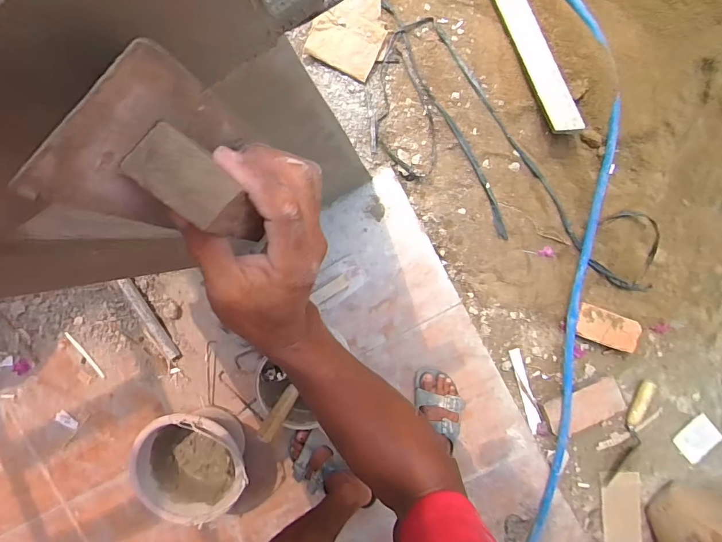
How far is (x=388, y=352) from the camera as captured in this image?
38.16 inches

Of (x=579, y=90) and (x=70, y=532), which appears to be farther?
(x=70, y=532)

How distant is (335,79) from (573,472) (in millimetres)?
1061

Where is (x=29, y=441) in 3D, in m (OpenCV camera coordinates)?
(-0.843, 0.434, 1.057)

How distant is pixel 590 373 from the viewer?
37.70 inches

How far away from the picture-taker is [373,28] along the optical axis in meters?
0.94

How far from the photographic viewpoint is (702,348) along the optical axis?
1.00 meters

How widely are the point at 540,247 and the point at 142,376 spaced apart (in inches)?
39.70

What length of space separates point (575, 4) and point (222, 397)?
1148 millimetres

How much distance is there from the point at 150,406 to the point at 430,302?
0.74 m

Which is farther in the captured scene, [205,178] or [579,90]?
[579,90]

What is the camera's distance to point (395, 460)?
1.133ft

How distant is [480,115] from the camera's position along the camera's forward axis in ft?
2.95

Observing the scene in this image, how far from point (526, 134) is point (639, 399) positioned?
65.0 cm

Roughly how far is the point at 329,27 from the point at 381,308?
0.65 meters

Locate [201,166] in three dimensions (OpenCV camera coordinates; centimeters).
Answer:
(-7.5, -4.9, 19.6)

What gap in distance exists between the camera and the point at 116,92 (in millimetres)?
157

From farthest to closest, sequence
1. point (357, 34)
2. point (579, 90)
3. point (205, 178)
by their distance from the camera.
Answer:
point (357, 34) → point (579, 90) → point (205, 178)

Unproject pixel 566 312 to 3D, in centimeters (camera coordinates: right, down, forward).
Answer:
(46.7, 9.3, 94.4)

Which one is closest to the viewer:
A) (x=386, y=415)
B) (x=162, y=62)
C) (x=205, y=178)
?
(x=162, y=62)

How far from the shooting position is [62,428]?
1.05 metres

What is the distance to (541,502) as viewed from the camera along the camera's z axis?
0.95 metres

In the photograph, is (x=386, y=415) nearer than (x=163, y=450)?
Yes
